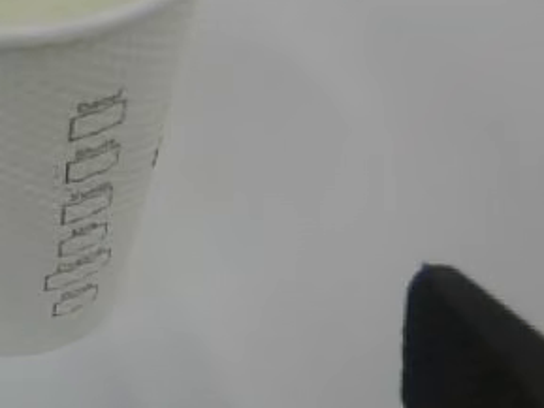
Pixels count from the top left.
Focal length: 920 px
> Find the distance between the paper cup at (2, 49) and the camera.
Roughly 13.9 centimeters
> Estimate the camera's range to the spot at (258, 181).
Roughly 28.8 centimeters
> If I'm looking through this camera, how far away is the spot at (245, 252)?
Roughly 26.9 centimeters
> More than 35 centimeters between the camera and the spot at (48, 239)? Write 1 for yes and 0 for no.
0
